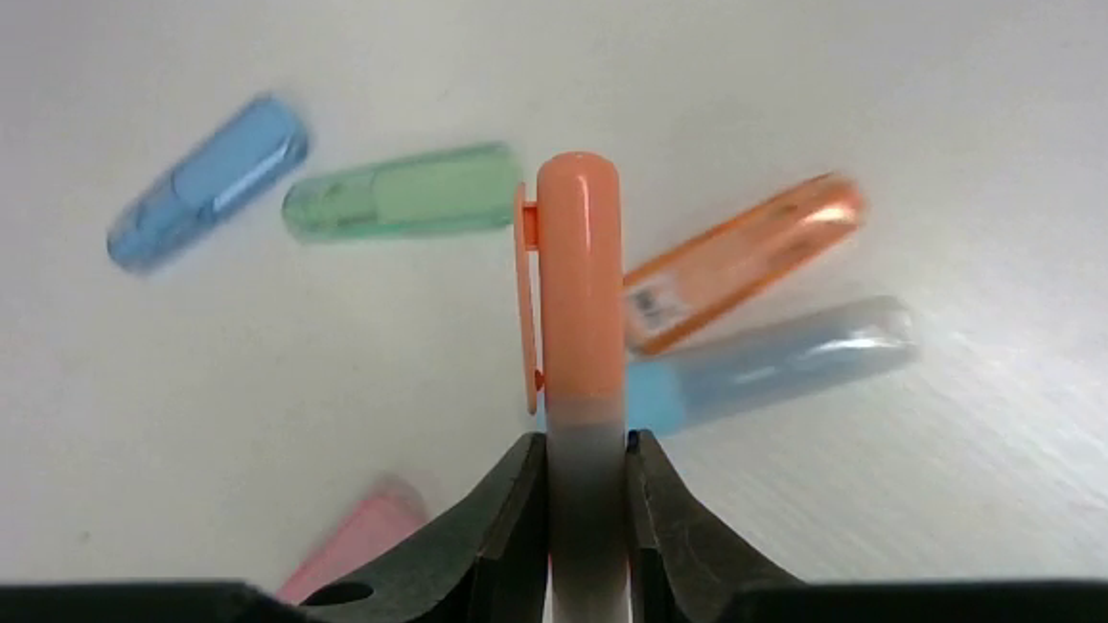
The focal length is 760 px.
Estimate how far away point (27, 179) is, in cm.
28.1
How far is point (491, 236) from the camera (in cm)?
25.4
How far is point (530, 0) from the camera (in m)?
0.259
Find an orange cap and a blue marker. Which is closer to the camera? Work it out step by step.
Orange cap: pixel (572, 223), depth ≈ 12.3 cm
Blue marker: pixel (261, 144), depth ≈ 25.5 cm
Compare the depths: 12.3 < 25.5
Answer: orange cap
